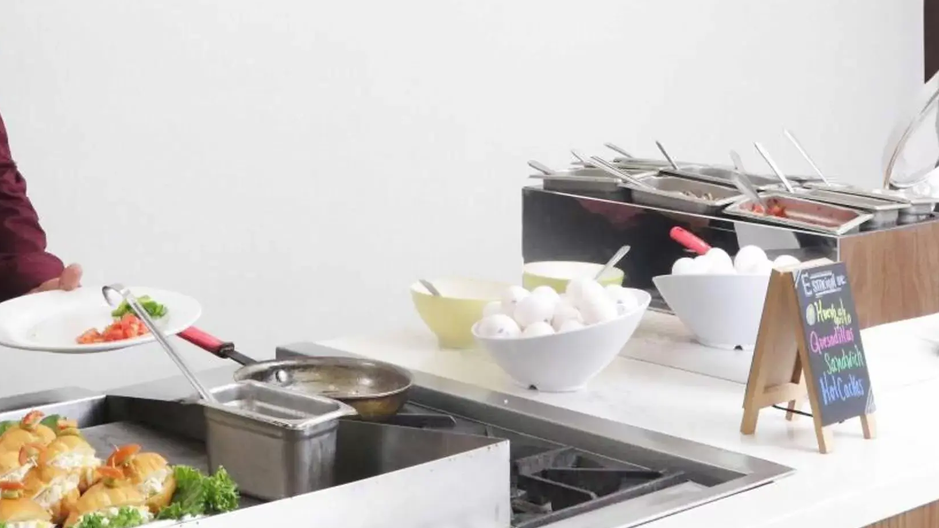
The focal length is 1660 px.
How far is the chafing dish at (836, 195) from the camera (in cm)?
220.1
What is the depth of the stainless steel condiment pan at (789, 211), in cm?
221.9
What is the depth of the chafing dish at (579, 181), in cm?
245.3
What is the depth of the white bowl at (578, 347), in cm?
196.3
